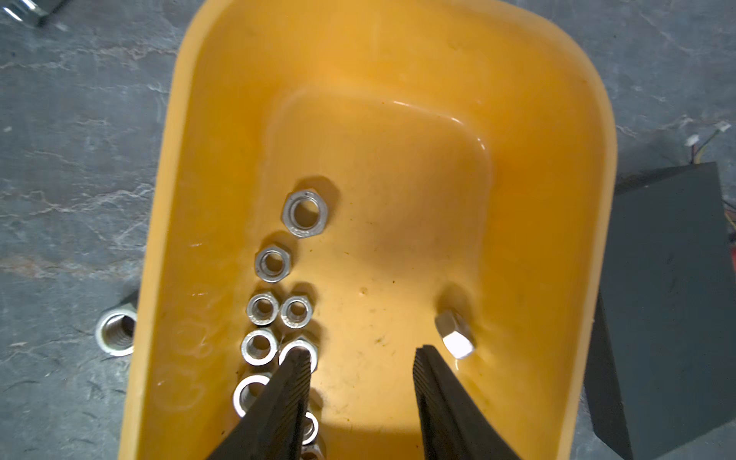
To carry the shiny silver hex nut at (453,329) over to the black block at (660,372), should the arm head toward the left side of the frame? no
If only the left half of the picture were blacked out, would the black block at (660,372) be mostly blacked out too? no
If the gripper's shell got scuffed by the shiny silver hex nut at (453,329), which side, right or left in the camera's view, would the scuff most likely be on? right
